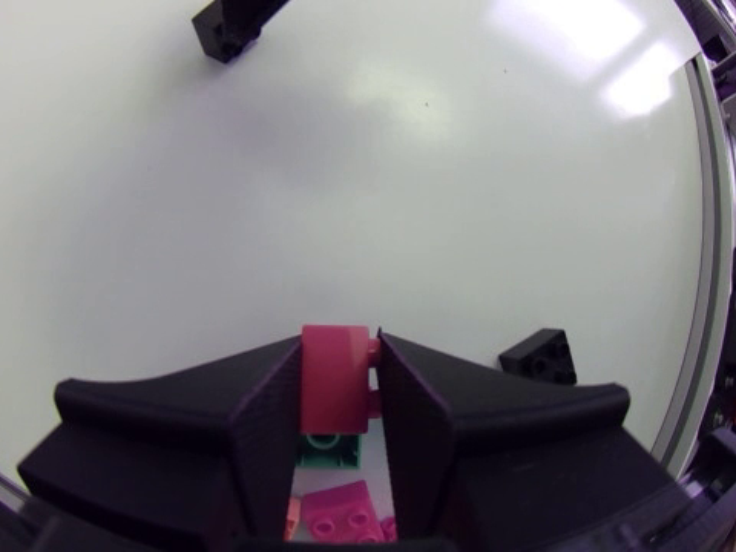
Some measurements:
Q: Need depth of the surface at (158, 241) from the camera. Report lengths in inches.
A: 5.7 in.
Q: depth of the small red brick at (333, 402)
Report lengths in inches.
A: 4.4 in.
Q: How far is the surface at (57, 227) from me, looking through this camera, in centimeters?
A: 13.7 cm.
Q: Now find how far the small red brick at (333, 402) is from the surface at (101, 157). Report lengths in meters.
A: 0.176 m.
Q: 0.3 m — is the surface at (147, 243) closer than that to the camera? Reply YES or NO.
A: YES.
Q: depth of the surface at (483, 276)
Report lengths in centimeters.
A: 16.7 cm.
